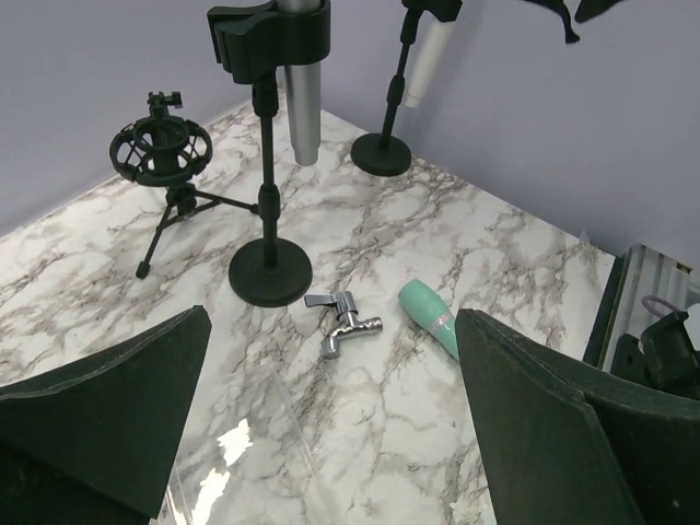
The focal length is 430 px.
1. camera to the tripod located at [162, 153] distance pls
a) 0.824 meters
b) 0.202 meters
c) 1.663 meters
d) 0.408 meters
d
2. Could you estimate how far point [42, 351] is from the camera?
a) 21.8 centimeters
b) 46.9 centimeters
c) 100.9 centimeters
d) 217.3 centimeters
b
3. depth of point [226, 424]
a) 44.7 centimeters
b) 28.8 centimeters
a
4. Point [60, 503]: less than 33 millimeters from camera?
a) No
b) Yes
a
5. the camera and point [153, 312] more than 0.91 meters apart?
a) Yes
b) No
b
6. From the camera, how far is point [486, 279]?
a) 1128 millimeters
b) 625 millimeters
b
